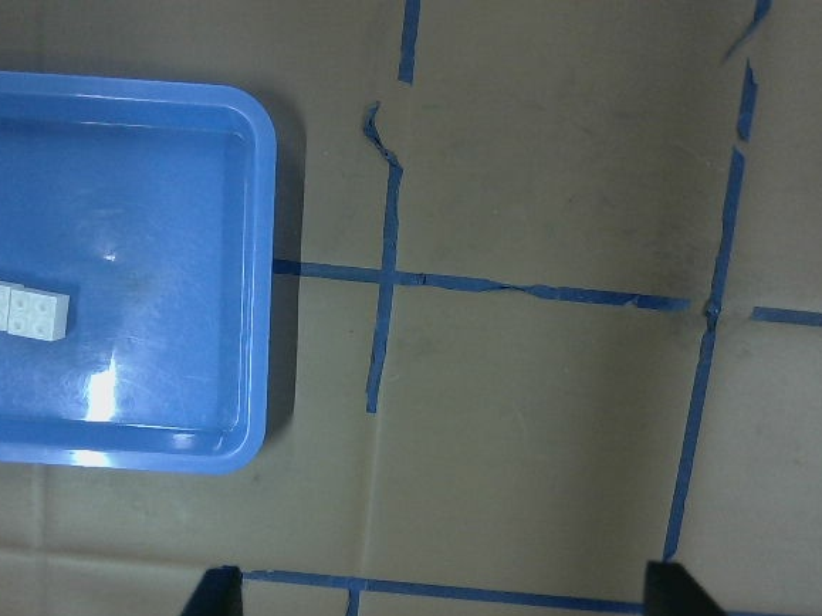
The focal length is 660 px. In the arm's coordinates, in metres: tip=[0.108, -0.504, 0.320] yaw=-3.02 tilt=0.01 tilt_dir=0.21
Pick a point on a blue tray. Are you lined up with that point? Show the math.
Blue tray: at (121, 195)
Going straight down, the gripper lands at: (412, 378)
Error right in the image ≈ -0.204 m
Error up in the image ≈ 0.136 m
Image right, in the arm's axes = (cos(yaw), sin(yaw)) = (cos(-3.02), sin(-3.02)) = (-0.993, -0.121)
Image up, in the arm's axes = (-sin(yaw), cos(yaw)) = (0.121, -0.993)
Move = error right × image right + error up × image up = -0.204 × (-0.993, -0.121) + 0.136 × (0.121, -0.993) = (0.219, -0.110) m
Goal = tip + move = (0.108, -0.504) + (0.219, -0.110) = (0.327, -0.614) m
Distance to move = √(0.219² + (-0.110)²) = 0.245 m
Lined up (within 0.02 m)? 0.245 ≥ 0.02, so no
